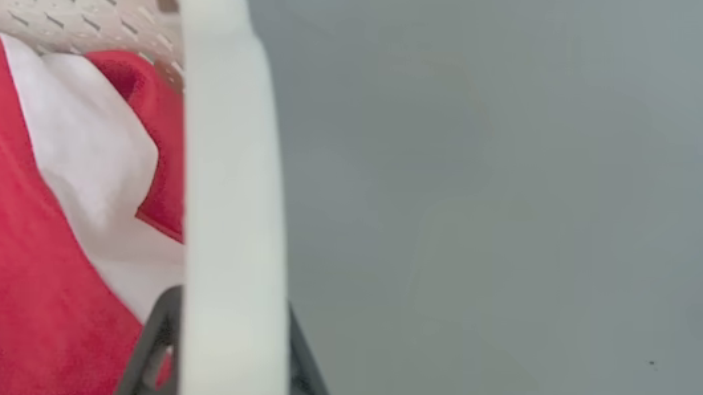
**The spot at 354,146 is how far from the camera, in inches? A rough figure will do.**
13 inches

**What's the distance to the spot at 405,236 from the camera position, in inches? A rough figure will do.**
13 inches

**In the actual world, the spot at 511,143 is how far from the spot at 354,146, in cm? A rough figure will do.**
7 centimetres

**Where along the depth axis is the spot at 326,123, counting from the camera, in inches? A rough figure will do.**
13 inches

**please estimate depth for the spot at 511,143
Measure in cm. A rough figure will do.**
34 centimetres

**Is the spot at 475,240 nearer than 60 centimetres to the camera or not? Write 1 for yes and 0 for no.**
1

